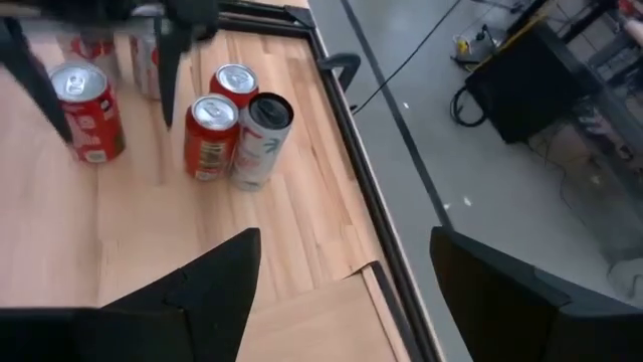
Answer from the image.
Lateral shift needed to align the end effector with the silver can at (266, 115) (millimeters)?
71 millimeters to the left.
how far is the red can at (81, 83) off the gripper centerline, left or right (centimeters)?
26.2 centimeters to the left.
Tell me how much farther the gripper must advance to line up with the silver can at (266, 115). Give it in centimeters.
Around 28.5 centimeters.
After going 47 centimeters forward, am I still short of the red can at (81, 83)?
No.
